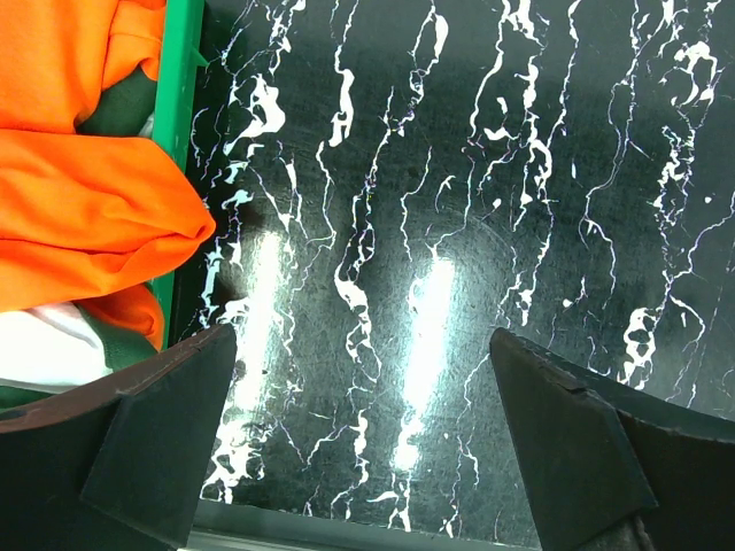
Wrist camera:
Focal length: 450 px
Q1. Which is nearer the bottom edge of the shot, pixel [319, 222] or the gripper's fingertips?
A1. the gripper's fingertips

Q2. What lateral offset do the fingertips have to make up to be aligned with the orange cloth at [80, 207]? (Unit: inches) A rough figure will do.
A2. left: 5 in

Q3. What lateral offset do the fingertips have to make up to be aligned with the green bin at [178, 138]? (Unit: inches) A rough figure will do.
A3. left: 4 in

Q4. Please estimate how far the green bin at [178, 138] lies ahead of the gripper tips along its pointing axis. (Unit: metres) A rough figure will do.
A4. 0.15 m

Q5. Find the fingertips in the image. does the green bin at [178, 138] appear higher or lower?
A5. higher

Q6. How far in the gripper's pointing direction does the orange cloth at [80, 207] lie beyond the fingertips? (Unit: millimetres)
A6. 83 mm

